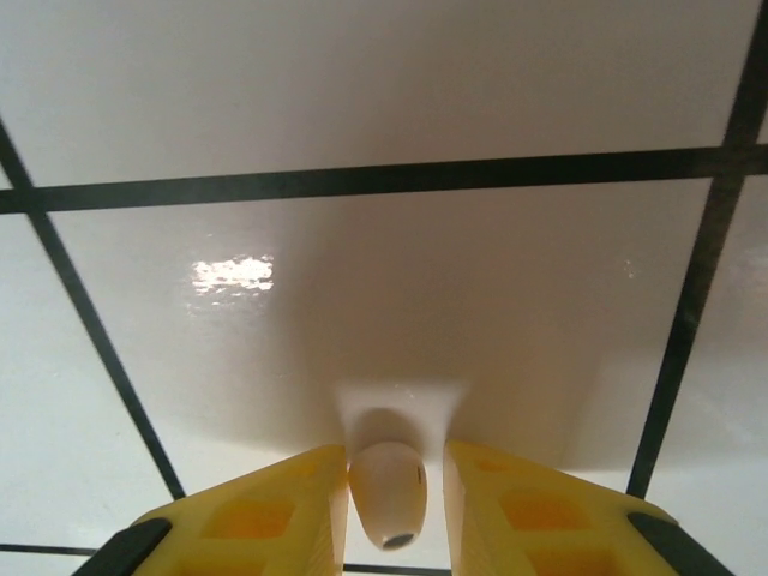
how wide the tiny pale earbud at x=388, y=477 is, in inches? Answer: 0.5 inches
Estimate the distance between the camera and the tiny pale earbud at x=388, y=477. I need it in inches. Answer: 3.4 inches
